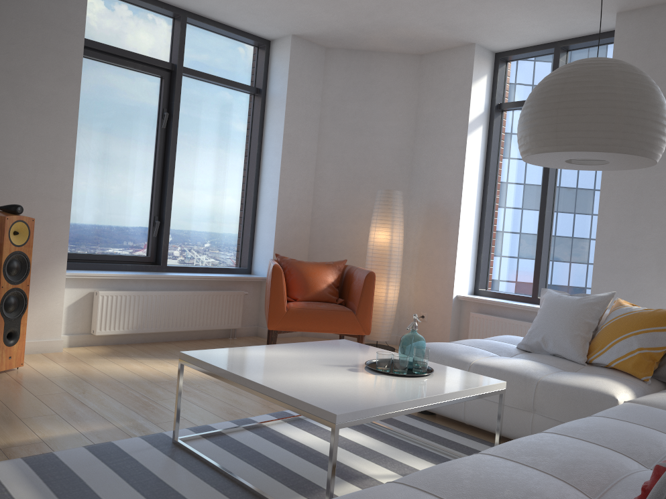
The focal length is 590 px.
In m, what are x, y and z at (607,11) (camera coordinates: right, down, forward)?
(2.16, -1.87, 4.65)

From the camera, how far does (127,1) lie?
5.15 meters

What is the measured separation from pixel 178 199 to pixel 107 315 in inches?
52.9

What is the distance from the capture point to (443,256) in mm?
5767

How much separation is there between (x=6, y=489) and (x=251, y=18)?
4.47 m

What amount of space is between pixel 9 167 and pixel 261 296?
101 inches

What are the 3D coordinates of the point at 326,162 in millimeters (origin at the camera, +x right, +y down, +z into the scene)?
(-62, -901, 6145)

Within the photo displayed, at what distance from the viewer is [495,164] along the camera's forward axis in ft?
19.4

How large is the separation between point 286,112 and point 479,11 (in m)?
2.03

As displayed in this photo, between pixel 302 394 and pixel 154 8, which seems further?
pixel 154 8

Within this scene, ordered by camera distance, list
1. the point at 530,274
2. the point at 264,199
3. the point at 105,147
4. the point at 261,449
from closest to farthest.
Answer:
1. the point at 261,449
2. the point at 105,147
3. the point at 530,274
4. the point at 264,199

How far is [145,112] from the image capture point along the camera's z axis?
5.35 metres

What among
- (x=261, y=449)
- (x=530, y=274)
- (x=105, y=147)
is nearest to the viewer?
(x=261, y=449)

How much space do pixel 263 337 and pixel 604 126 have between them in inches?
167

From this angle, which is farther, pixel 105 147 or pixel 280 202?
pixel 280 202

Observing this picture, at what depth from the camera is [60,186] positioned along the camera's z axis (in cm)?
446

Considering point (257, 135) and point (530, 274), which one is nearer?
point (530, 274)

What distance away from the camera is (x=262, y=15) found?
5.37m

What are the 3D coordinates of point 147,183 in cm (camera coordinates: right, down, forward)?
(-169, -60, 541)

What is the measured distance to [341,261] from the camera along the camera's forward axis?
18.0 ft

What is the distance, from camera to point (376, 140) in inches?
241

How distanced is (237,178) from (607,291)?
359 centimetres

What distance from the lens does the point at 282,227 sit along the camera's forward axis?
19.4 feet
